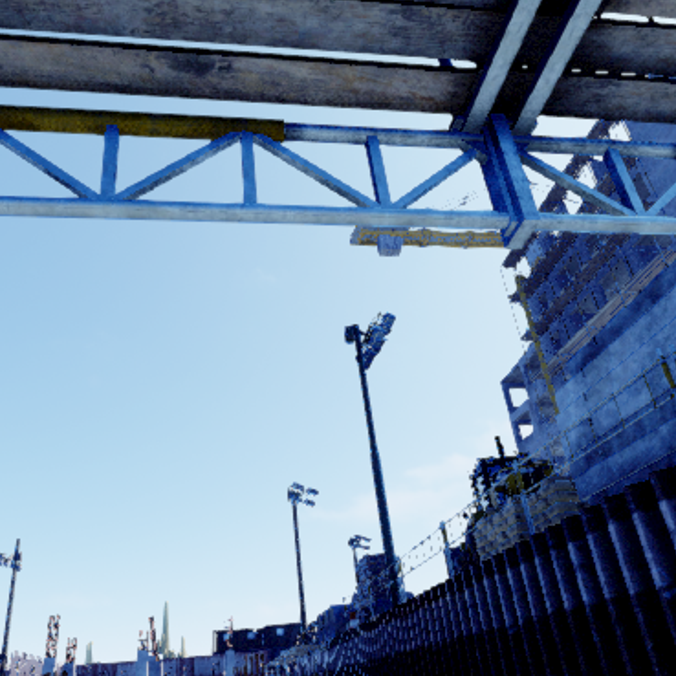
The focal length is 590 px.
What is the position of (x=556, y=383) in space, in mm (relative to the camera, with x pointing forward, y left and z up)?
(50957, -18143, -4301)

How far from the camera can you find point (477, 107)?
243 centimetres

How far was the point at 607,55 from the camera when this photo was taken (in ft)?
7.94

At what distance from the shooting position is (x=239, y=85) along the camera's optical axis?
226 cm

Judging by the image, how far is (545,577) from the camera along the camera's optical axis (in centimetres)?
916

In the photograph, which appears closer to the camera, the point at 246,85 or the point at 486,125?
the point at 246,85

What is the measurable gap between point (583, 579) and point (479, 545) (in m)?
5.74

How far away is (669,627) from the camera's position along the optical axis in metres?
6.69

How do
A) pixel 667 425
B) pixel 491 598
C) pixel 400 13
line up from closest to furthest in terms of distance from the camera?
pixel 400 13, pixel 667 425, pixel 491 598

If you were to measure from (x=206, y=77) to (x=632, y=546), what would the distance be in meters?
7.66

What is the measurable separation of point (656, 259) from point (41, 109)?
1668 inches

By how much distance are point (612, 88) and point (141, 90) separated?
179 centimetres

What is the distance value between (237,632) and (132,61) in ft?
238

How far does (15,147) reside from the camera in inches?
80.9

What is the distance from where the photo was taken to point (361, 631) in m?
19.6

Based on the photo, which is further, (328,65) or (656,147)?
(656,147)

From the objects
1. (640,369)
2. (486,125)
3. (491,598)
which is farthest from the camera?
(491,598)

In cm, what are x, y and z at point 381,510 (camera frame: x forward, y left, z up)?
(2027, -149, -620)

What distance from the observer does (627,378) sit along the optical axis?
8.67 m

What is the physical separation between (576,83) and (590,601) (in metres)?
7.76

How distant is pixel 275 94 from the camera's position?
2307 millimetres

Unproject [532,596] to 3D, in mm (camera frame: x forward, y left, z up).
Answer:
(9470, -3171, -4312)

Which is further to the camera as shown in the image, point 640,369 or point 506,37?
point 640,369
